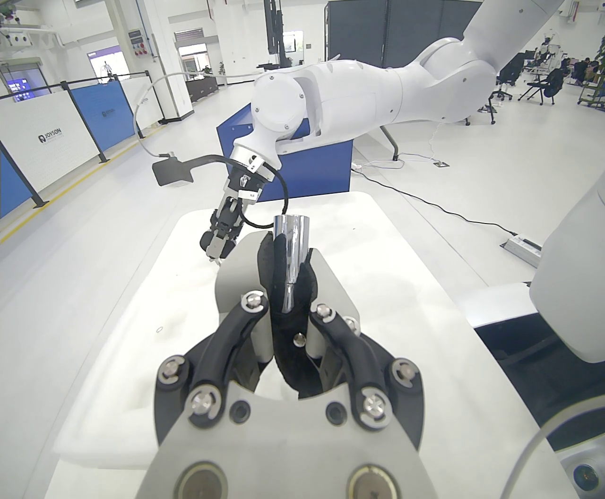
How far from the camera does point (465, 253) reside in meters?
1.32

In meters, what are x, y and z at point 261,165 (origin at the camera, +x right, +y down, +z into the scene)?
(-0.040, -0.129, 0.329)

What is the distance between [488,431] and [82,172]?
4701mm

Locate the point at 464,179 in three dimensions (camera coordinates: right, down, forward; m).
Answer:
(1.615, -0.680, 2.004)

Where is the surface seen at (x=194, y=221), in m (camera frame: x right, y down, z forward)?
(-0.283, -0.095, 0.671)

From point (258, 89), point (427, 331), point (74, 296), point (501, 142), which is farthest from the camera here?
point (501, 142)

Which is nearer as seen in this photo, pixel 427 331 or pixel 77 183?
pixel 427 331

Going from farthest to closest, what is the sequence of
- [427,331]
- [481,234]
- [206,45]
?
[206,45]
[481,234]
[427,331]

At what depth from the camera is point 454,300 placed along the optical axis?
0.69 metres

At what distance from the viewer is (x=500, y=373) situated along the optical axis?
281 mm

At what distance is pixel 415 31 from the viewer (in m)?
2.36

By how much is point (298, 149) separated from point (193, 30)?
774.0 centimetres

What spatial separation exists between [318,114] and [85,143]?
4433 mm

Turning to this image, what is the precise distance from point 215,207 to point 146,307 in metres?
1.74

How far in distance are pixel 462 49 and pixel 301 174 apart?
49.3cm

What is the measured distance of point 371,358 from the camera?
73 millimetres

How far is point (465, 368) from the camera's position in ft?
0.96

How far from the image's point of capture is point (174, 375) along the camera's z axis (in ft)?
0.23

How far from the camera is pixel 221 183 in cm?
237.7

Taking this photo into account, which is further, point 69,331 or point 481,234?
point 481,234

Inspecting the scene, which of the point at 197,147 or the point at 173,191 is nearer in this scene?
the point at 173,191

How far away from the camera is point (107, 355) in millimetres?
323

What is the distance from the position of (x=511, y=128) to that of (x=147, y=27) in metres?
6.56
